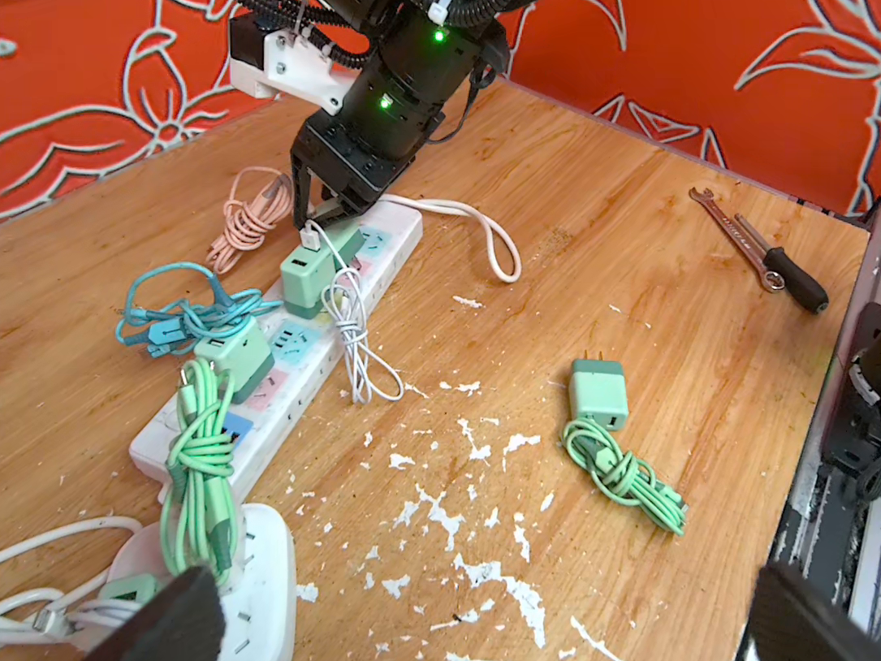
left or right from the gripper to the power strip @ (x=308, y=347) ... left
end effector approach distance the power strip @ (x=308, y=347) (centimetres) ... 30.2
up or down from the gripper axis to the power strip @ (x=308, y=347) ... down
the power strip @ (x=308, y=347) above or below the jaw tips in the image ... above
